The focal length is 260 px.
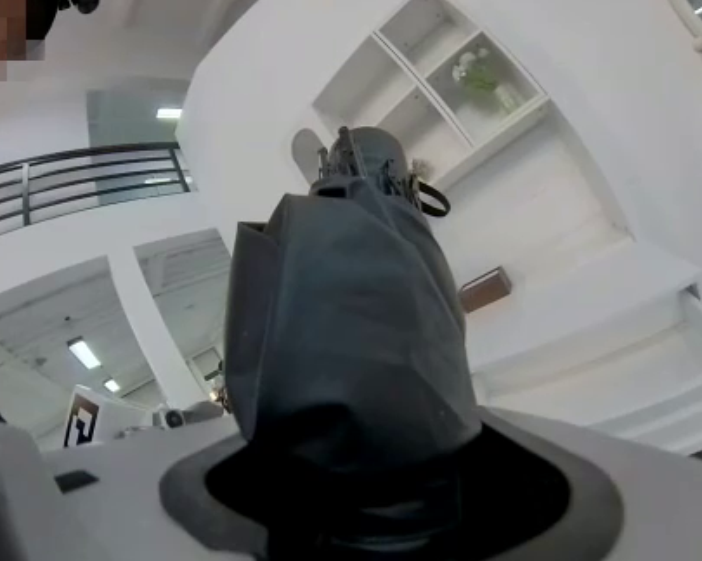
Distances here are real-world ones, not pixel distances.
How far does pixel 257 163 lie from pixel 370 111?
3.195ft

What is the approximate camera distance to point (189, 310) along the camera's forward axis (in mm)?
4155

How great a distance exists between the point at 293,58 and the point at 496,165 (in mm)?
1362

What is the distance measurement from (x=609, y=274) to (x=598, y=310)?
0.182 meters

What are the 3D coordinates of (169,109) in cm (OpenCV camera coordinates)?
(-297.2, -266.9, 337.6)

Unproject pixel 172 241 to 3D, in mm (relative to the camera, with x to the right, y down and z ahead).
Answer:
(-1624, -348, 2178)

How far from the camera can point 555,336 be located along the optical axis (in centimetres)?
45.9

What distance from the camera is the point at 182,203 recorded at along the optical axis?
2.312m

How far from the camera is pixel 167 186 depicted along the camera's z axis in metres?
2.441

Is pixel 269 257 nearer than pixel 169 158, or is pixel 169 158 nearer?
pixel 269 257

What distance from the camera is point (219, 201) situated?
2.256m

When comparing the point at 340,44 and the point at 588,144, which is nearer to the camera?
the point at 588,144

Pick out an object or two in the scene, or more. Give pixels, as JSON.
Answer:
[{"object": "umbrella", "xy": [345, 329]}]

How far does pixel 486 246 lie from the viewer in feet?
3.392

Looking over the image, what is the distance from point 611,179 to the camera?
0.516m

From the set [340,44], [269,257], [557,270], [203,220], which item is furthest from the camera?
[203,220]

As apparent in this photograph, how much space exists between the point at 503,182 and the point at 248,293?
3.720 feet

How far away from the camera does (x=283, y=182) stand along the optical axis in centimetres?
165.4
